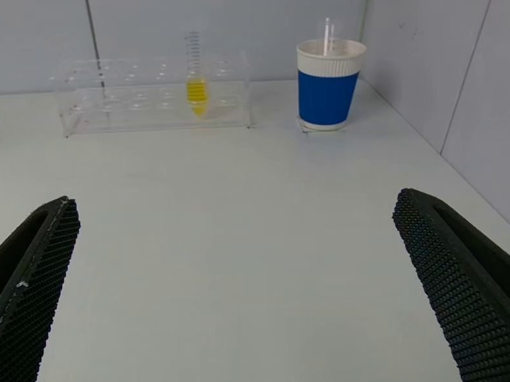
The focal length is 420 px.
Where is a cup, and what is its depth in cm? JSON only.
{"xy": [328, 57], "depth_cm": 45.1}
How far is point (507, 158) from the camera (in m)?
0.356
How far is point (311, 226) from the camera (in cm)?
36.2
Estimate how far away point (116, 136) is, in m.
0.524
